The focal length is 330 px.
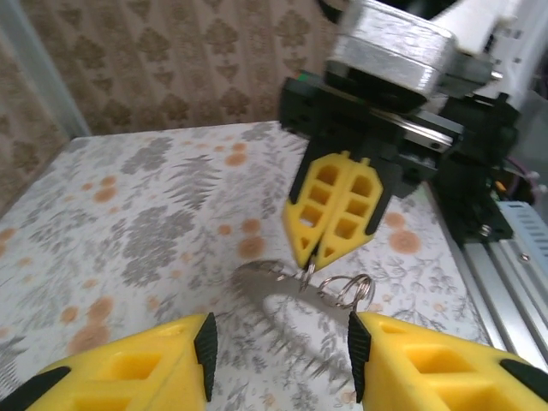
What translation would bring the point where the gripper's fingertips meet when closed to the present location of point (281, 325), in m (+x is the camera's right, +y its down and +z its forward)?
(0.003, 0.098, 0.274)

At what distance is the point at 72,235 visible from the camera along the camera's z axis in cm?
51.5

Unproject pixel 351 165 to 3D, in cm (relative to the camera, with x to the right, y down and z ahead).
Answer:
(3.8, -2.1, 17.2)

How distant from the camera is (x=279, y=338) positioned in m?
0.36

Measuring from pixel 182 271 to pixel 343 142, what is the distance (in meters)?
0.33

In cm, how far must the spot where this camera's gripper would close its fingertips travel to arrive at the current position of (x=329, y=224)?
8.9

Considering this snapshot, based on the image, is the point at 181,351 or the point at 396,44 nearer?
the point at 181,351

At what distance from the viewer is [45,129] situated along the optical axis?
73.2 centimetres

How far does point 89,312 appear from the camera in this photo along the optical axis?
40.8 cm

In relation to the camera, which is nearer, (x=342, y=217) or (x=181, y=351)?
(x=181, y=351)

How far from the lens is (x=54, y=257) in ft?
1.60

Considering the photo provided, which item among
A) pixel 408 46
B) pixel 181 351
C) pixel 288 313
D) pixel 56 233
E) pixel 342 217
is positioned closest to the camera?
pixel 181 351

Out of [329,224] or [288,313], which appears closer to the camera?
[329,224]

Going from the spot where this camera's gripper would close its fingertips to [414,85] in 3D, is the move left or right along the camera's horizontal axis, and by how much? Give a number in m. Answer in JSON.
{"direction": "right", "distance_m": 0.047}

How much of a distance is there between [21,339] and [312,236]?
41.3cm

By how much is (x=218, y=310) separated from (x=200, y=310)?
22 mm

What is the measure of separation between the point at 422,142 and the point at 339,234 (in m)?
0.07

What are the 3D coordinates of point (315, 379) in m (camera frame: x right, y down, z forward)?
(0.038, 0.169, 0.323)

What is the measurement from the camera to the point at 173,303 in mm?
406

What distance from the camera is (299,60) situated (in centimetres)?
67.1

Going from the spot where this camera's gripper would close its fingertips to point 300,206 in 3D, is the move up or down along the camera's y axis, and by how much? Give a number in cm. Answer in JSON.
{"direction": "up", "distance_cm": 3.4}

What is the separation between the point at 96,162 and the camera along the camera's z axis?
2.198 feet

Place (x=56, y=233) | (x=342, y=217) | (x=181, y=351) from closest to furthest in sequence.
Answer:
(x=181, y=351), (x=342, y=217), (x=56, y=233)

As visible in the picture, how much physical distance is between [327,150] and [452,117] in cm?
29.7

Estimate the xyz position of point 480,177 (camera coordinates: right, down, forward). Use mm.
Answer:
(269, -37, 436)

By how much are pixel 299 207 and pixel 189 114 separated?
665 mm

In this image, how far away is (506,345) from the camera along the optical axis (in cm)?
32.7
